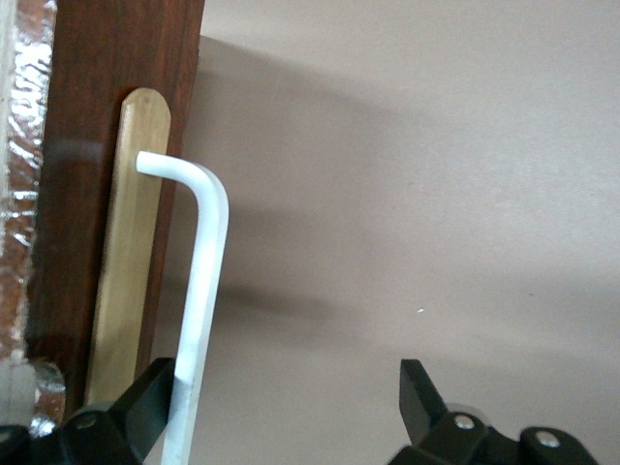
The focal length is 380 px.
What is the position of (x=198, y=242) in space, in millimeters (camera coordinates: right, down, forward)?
(-39, 2, 128)

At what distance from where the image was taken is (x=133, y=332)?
0.147 meters

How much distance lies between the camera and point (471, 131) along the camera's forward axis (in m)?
0.255

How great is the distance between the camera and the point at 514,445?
10.3cm

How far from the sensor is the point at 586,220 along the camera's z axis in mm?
252

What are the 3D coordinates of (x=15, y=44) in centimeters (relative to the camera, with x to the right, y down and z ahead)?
(-7.9, -5.1, 9.9)

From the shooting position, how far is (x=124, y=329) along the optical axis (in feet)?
0.463

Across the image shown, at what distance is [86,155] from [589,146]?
289 mm

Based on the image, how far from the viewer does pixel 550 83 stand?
0.809 feet

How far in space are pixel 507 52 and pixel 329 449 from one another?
0.312 meters

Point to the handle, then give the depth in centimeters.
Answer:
(199, 292), 12.8 centimeters

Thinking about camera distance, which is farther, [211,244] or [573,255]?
[573,255]

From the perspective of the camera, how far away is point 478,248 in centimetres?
26.1

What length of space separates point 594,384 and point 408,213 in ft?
0.580

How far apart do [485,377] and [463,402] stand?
2.5 centimetres

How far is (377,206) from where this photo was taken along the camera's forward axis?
0.266m

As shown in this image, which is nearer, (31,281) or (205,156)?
(31,281)

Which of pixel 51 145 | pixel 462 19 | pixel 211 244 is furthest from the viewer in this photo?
pixel 462 19
